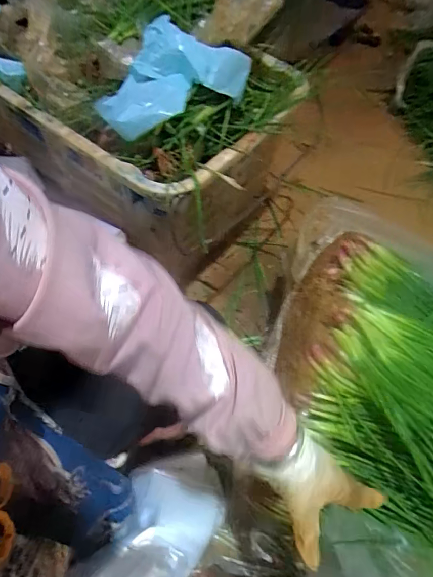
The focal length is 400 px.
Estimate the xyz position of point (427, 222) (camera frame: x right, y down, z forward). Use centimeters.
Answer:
(62.3, -19.3, 121.4)

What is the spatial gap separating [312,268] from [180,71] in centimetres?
41.0

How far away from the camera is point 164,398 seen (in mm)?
354

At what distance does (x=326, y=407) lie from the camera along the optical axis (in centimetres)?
59.3

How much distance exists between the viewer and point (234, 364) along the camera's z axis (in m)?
0.352

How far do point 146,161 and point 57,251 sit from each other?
1.644 ft

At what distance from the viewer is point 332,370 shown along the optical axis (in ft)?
1.901

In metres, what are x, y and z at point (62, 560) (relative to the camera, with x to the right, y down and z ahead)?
(-0.171, 0.303, 0.424)

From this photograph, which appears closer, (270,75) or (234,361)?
(234,361)

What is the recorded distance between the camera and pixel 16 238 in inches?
9.18

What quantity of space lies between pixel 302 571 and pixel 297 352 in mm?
391

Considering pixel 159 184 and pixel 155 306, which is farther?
pixel 159 184

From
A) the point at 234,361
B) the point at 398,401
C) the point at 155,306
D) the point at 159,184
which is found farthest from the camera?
the point at 159,184

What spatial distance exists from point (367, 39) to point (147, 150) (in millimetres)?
1316

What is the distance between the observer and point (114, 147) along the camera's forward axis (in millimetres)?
764

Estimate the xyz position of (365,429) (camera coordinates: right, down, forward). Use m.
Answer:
(0.220, 0.210, 0.588)

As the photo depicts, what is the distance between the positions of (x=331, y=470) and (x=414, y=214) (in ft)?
3.372

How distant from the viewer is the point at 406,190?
1.251 m

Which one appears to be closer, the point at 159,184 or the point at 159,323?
the point at 159,323

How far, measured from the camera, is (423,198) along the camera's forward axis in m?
1.234

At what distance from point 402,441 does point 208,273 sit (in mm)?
584

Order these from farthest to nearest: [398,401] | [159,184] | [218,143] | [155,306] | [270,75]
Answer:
[270,75] → [218,143] → [159,184] → [398,401] → [155,306]

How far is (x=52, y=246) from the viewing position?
0.817 ft
